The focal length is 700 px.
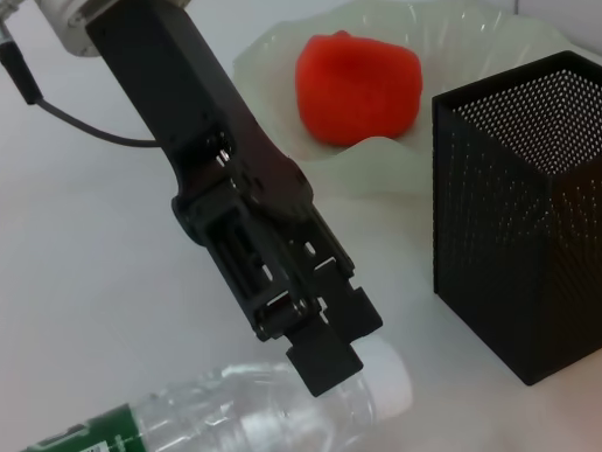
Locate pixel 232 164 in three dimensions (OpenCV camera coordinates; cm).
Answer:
(-2.3, -2.1, 23.7)

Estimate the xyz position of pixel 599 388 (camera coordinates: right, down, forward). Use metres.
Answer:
(0.126, 0.069, 0.297)

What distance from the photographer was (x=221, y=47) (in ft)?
2.04

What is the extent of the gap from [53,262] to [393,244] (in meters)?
0.19

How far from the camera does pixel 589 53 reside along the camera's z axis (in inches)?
21.28

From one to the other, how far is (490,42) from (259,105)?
6.90 inches

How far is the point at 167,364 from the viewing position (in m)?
0.34

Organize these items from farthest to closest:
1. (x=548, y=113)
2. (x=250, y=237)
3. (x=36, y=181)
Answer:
(x=36, y=181)
(x=548, y=113)
(x=250, y=237)

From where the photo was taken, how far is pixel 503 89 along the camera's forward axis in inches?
11.73

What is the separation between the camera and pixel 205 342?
13.53 inches

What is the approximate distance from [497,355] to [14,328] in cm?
23.7

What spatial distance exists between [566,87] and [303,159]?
0.18m

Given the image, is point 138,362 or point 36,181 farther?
point 36,181

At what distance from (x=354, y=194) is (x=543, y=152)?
0.417ft

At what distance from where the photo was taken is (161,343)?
0.35m

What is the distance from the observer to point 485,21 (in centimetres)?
50.0

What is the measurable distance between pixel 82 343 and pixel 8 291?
67 millimetres

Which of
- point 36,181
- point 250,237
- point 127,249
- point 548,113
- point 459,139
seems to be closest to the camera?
point 250,237

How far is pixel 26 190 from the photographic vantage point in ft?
1.54

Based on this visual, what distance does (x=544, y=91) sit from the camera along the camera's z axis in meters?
0.31

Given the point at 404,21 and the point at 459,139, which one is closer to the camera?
the point at 459,139

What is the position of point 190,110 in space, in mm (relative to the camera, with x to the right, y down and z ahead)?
(-37, -39, 242)

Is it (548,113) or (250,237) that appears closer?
(250,237)
